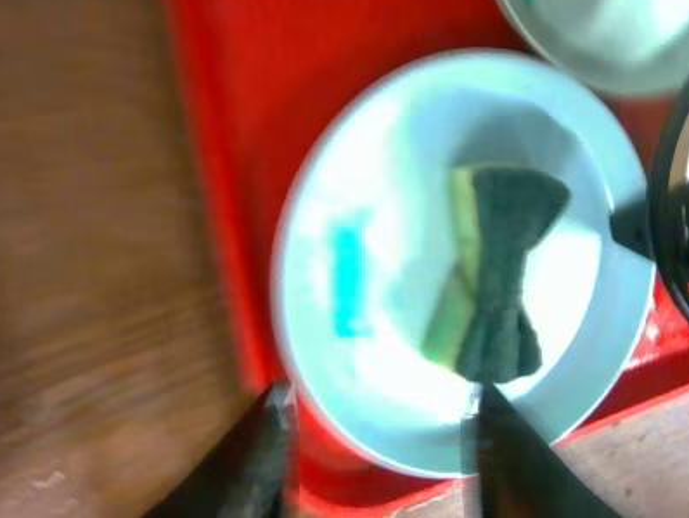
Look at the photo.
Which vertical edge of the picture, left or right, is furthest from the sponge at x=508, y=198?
left
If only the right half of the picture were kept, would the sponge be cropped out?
no
